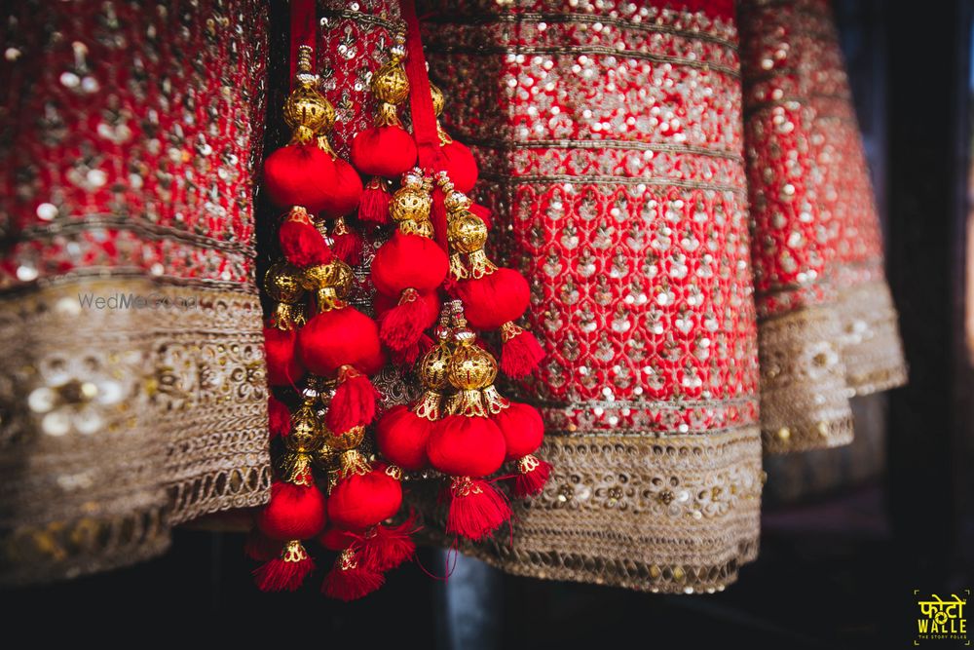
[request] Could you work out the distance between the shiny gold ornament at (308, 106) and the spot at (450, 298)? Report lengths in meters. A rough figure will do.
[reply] approx 0.10 m
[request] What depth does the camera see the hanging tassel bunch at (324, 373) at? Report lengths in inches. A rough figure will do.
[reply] I'd estimate 12 in.
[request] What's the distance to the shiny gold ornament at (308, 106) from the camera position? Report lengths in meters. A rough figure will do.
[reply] Roughly 0.29 m.
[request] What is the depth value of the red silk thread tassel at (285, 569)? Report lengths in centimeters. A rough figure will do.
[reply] The camera is 31 cm from the red silk thread tassel at (285, 569).
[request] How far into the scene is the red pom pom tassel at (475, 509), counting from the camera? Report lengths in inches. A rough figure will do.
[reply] Looks like 12 in.
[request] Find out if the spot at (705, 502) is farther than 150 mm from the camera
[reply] yes
